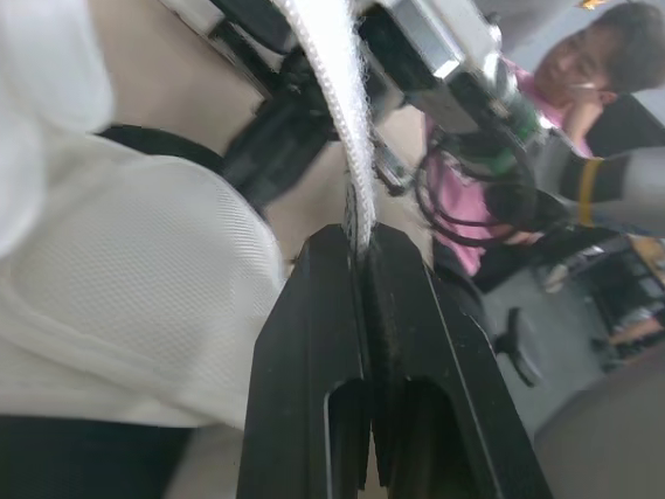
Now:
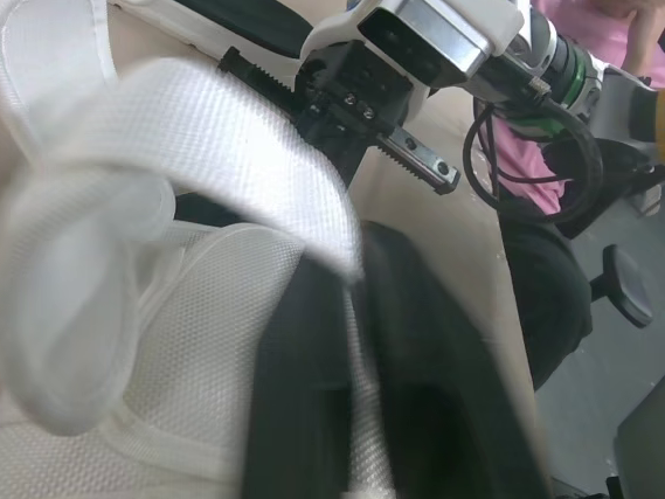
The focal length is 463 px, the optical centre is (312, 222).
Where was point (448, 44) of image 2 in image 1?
[430, 51]
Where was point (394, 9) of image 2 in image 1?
[391, 7]
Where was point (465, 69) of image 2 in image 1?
[442, 76]
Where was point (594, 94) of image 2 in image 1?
[537, 146]
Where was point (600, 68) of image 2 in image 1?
[544, 126]
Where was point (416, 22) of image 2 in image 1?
[407, 24]
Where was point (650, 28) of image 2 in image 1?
[580, 121]
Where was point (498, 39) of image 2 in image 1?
[473, 57]
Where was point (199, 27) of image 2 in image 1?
out of view
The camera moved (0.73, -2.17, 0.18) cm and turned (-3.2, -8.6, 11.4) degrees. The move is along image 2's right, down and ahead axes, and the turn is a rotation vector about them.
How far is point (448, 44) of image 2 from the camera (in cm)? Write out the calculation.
In image 1: (430, 51)
Lens distortion: small
Without the rotation = (430, 51) rotated by (3.2, 8.6, -11.4) degrees = (469, -17)
Shift in y = -17 − 44 = -61 px
Pixels from centre = -17 − 222 = -239 px
Depth = (focal length × move down − pixels from centre × move ahead) ÷ shift = (463 × (-2.17) − (-239) × 0.18) ÷ (-61) = (-1004.71 − (-43.02)) ÷ (-61) = -961.69 ÷ (-61) = 15.8 cm
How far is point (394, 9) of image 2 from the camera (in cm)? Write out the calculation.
In image 1: (391, 7)
Lens distortion: small
Without the rotation = (391, 7) rotated by (3.2, 8.6, -11.4) degrees = (418, -52)
Shift in y = -52 − 9 = -61 px
Pixels from centre = -52 − 222 = -274 px
Depth = (focal length × move down − pixels from centre × move ahead) ÷ shift = (463 × (-2.17) − (-274) × 0.18) ÷ (-61) = (-1004.71 − (-49.32)) ÷ (-61) = -955.39 ÷ (-61) = 15.7 cm
